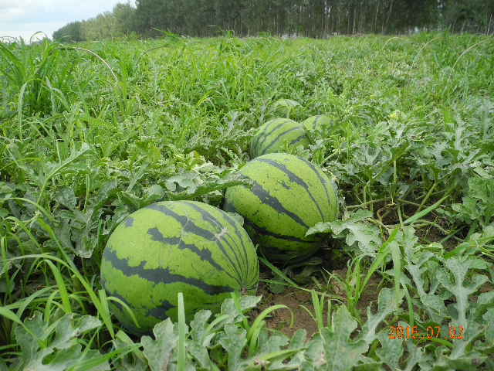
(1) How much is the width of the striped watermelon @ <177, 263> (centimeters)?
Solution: around 26.3 centimeters
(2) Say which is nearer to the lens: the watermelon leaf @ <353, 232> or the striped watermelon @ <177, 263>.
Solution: the striped watermelon
